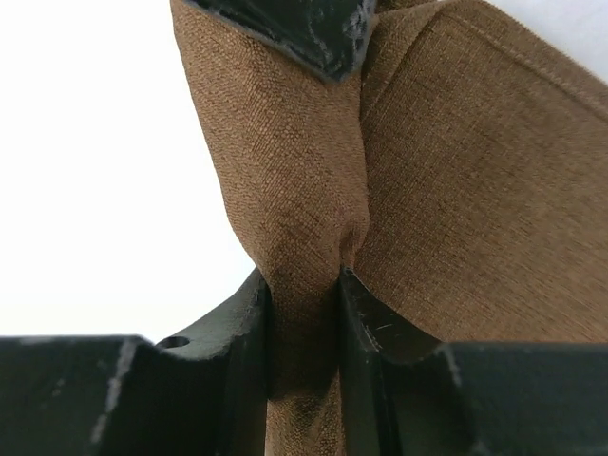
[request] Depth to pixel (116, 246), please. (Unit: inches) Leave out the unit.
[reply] 6.9
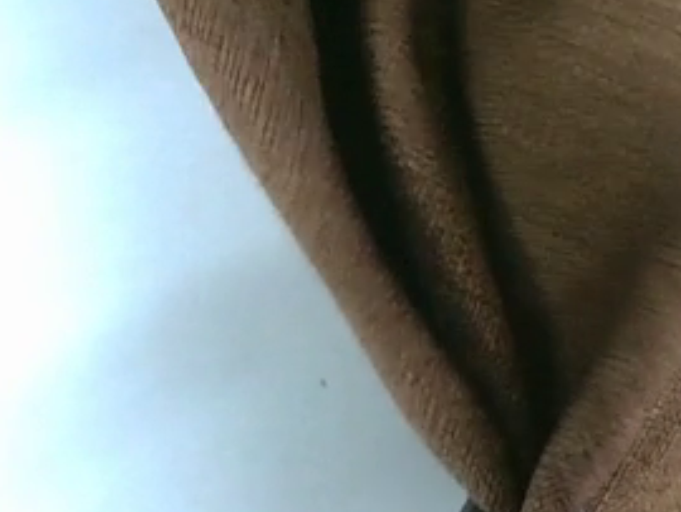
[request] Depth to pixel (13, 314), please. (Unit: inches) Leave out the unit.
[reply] 5.6
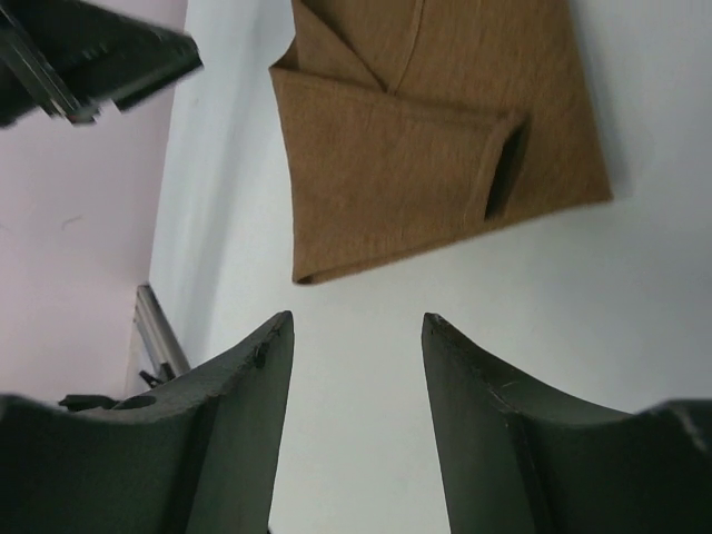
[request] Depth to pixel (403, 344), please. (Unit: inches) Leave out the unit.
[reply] 10.8
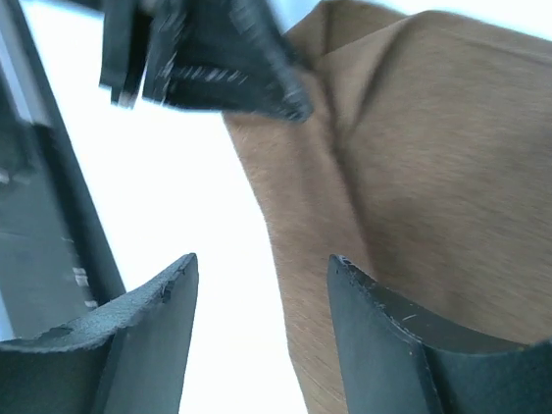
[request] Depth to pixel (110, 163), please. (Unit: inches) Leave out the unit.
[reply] 12.2
